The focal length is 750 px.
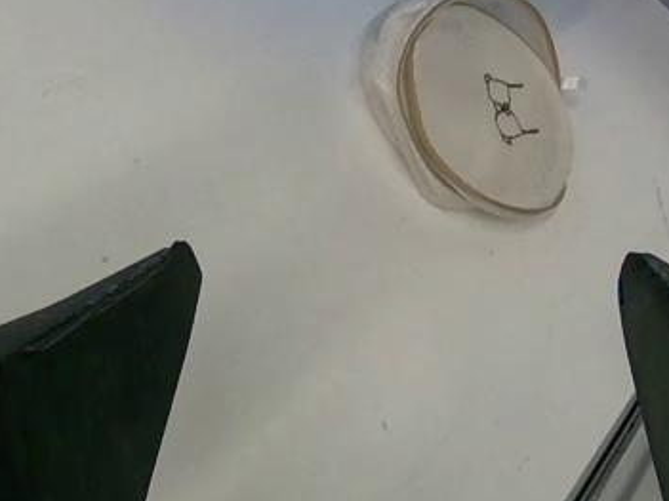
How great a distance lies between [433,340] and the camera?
0.467m

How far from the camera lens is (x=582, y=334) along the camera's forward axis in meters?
0.507

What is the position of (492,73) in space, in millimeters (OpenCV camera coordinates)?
(113, -127, 519)

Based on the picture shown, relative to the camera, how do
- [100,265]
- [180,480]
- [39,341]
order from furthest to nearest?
[100,265], [180,480], [39,341]

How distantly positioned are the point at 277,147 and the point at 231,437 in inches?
7.20

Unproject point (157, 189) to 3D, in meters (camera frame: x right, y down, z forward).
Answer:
(-0.102, -0.036, 0.449)

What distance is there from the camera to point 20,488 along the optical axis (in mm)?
97

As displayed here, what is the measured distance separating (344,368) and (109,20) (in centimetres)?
26.7

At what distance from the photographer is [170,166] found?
1.501 ft

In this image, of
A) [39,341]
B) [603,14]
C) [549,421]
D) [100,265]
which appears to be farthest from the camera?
[603,14]

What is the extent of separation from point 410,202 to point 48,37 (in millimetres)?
248

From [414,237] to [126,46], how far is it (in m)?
0.221

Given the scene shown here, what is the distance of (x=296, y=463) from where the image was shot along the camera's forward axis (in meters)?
0.410

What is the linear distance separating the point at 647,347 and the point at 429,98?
37.0 centimetres

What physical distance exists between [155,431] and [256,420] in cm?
28.0

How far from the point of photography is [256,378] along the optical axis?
1.383 ft

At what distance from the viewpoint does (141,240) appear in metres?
0.433

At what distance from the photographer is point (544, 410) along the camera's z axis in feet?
1.549

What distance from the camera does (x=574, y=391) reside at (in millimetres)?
486

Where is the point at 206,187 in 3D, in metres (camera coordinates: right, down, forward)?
(-0.075, -0.038, 0.459)

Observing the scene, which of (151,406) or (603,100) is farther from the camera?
(603,100)

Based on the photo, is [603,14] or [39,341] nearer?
[39,341]

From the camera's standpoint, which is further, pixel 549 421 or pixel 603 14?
pixel 603 14
